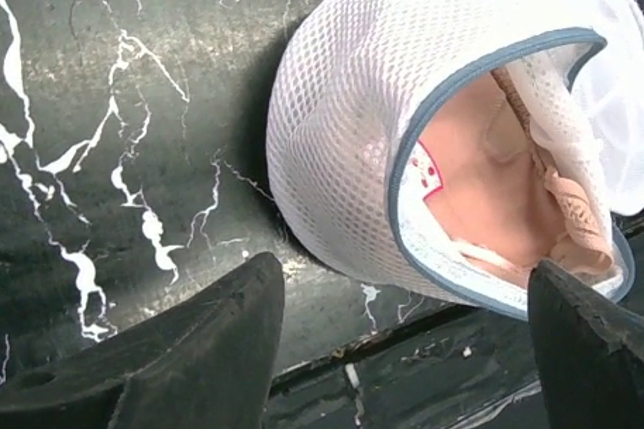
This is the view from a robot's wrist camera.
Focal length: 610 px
Want the lid farther from the image centre? Push it from which side, left or right?
left
Compared with the left side of the image, does the right side show more or less of the laundry bag at pixel <434, 160>?
more
With col = 1 - int(2 * x / width), which index would the lid get, column 0 or column 1?
column 0
